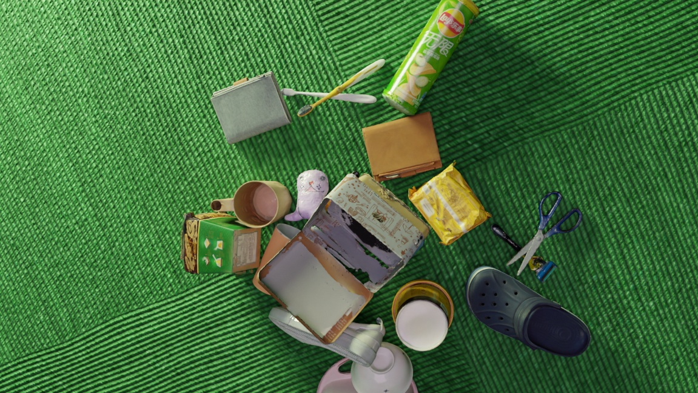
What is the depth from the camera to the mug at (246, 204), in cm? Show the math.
Edge pixels: (210, 206), (291, 198)
Real span across the view ≈ 15.1 cm
Apparent span = √((291 - 210)² + (206 - 198)²) = 81 px
Focal length ≈ 560 px
Distance = focal length · real span / apparent span = 560 · 15.1 / 81 = 104.4 cm
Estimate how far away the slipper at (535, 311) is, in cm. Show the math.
Edge pixels: (466, 282), (584, 351)
Real span across the view ≈ 24.9 cm
Apparent span = √((584 - 466)² + (351 - 282)²) = 137 px
Distance = focal length · real span / apparent span = 560 · 24.9 / 137 = 101.8 cm
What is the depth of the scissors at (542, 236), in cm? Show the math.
Edge pixels: (578, 208), (516, 274)
Real span across the view ≈ 16.6 cm
Apparent span = √((578 - 516)² + (274 - 208)²) = 91 px
Distance = focal length · real span / apparent span = 560 · 16.6 / 91 = 102.2 cm
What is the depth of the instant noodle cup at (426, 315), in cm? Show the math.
Edge pixels: (422, 280), (422, 351)
Real span across the view ≈ 13.1 cm
Apparent span = 351 - 280 = 71 px
Distance = focal length · real span / apparent span = 560 · 13.1 / 71 = 103.3 cm
